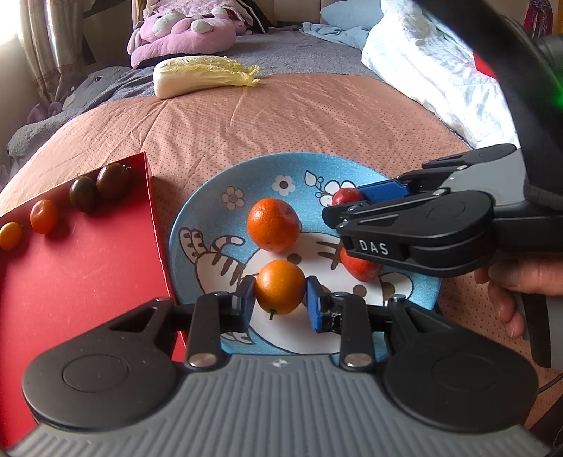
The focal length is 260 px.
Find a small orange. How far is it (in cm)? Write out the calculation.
Location: (280, 287)
Opposite edges: (278, 315), (281, 259)
Span in the image = √((281 − 278)² + (315 − 259)²) = 56 px
Real span ≈ 3.2 cm
Depth = focal length × real span / span in the image = 260 × 3.2 / 56 = 14.9 cm
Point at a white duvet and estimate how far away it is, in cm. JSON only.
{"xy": [440, 70], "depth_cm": 34.3}
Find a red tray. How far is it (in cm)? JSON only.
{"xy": [88, 274], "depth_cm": 18.6}
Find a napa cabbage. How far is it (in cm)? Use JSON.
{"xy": [201, 76], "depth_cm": 42.9}
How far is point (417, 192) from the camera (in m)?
0.182
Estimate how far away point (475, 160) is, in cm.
13.7
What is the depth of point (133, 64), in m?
0.685
